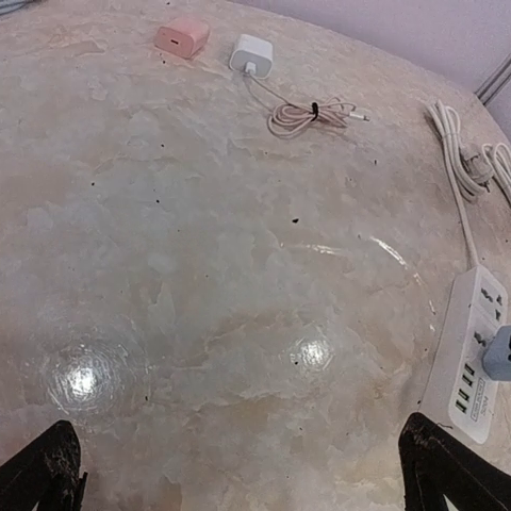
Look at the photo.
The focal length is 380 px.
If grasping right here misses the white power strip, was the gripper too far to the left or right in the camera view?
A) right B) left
B
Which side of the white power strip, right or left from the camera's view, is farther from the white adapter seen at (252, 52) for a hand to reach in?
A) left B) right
B
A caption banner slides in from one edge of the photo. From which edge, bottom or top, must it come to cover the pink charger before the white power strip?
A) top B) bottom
A
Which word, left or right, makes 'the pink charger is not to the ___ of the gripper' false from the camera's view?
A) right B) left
B
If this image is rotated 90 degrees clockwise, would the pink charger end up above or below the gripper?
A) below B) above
B
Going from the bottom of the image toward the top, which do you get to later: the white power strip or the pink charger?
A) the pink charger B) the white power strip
A
